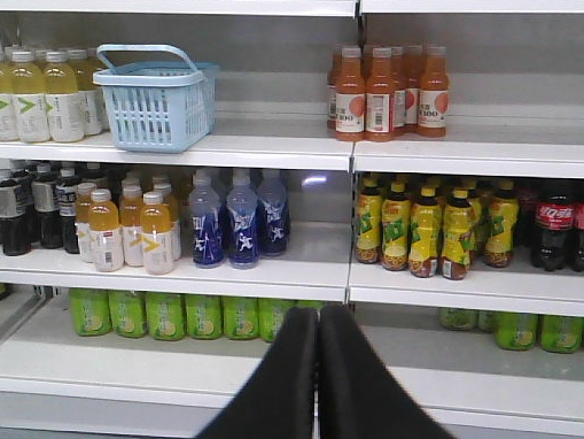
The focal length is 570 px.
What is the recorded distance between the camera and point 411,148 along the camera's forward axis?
101.8cm

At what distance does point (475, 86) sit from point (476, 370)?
673 mm

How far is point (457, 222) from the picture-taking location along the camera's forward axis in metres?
1.068

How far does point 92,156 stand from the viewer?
1207 millimetres

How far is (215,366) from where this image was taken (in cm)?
125.7

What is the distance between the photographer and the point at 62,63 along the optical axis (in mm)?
1193

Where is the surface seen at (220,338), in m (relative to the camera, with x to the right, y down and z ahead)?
(-0.165, 0.275, 1.328)

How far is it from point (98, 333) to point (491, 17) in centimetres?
127.2

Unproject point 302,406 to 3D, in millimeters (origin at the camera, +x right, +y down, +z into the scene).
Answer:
(1, 26, 81)

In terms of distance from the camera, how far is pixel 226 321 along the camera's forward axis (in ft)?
4.322

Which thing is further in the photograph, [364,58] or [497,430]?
[364,58]

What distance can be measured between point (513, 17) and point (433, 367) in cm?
81.8

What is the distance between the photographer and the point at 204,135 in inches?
49.96

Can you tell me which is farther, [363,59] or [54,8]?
[363,59]

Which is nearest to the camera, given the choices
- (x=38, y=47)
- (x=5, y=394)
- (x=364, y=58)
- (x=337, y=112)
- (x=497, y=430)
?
(x=337, y=112)

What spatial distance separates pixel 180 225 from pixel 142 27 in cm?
52.2

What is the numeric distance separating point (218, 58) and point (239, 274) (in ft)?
2.009

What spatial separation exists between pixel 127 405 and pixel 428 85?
1.009 meters

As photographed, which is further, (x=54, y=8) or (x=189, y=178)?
(x=189, y=178)

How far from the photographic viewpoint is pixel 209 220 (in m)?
1.133

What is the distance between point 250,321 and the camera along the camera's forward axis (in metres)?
1.299

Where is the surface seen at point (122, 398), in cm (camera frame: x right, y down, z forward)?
(-39.4, 41.6, 135.6)

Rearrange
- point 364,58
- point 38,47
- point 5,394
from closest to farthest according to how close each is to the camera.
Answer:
point 364,58 < point 38,47 < point 5,394
